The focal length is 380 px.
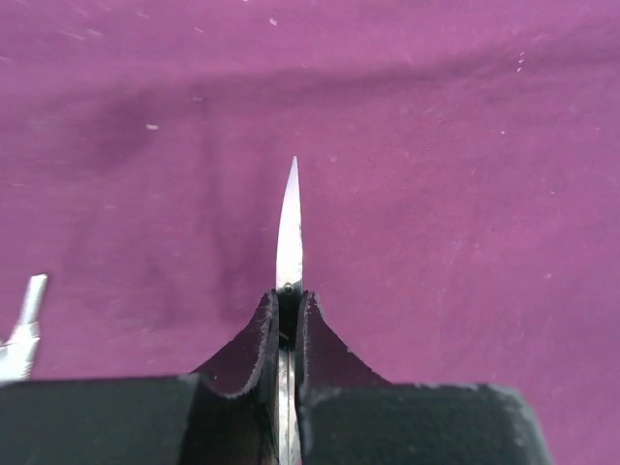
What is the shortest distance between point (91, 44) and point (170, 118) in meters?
0.035

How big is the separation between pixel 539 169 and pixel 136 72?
0.594 ft

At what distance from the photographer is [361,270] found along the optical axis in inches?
7.06

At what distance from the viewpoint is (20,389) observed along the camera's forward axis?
0.033 meters

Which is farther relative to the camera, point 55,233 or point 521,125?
point 521,125

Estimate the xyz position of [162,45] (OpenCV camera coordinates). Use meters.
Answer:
(-0.056, -0.069, 0.136)

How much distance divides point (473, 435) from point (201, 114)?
0.468 ft

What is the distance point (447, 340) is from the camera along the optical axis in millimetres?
202

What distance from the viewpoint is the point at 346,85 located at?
152 millimetres

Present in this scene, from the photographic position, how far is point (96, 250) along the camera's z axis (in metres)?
0.154

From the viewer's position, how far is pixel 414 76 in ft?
0.511

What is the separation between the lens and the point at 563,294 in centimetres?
20.8

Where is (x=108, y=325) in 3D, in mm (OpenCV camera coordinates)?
(-91, 40, 164)

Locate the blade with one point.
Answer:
[290, 228]

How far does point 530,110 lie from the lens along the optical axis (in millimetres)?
170

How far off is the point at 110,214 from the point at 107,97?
4.5cm

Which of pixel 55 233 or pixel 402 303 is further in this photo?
pixel 402 303

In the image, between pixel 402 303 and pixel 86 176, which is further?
pixel 402 303
